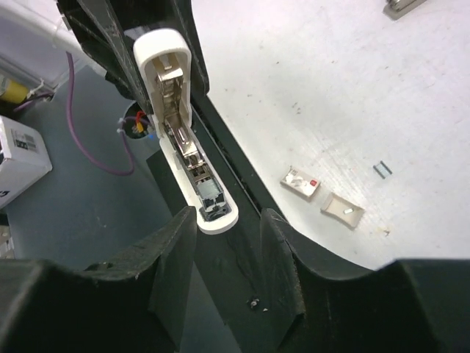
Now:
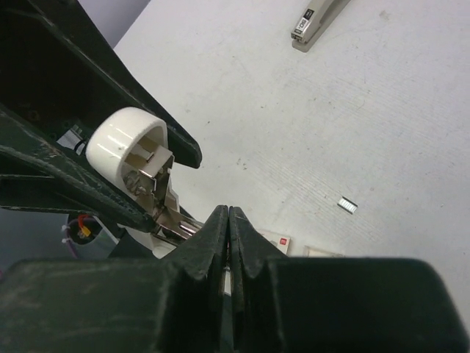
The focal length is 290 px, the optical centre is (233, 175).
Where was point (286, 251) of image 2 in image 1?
[312, 193]
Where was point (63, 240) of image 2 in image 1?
[118, 130]
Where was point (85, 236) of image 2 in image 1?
[137, 132]
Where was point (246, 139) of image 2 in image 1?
[308, 87]
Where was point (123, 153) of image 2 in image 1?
moved
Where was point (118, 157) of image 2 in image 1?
moved
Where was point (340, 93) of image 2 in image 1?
[414, 68]
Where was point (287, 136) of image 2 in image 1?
[348, 94]
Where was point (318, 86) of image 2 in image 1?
[394, 56]
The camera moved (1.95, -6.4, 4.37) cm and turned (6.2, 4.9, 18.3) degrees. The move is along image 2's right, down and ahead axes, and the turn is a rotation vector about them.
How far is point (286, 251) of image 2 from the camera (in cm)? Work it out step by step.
Match in image 1: (312, 193)
Lens distortion: small
Corrected for the turn = (312, 193) rotated by (-6.2, -4.9, -18.3) degrees = (293, 202)
Shift in y = 202 - 251 = -49 px
Pixels from centre = 202 - 175 = 27 px
Depth = (focal length * move down - pixels from centre * move ahead) / shift = (290 * (-6.4) - 27 * 4.37) / (-49) = (-1856 - 117.99) / (-49) = -1973.99 / (-49) = 40.3 cm
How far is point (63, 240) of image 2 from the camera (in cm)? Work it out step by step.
Match in image 1: (118, 130)
Lens distortion: small
Corrected for the turn = (118, 130) rotated by (-6.2, -4.9, -18.3) degrees = (85, 204)
Shift in y = 204 - 240 = -36 px
Pixels from centre = 204 - 175 = 29 px
Depth = (focal length * move down - pixels from centre * move ahead) / shift = (290 * (-6.4) - 29 * 4.37) / (-36) = (-1856 - 126.73) / (-36) = -1982.73 / (-36) = 55.1 cm
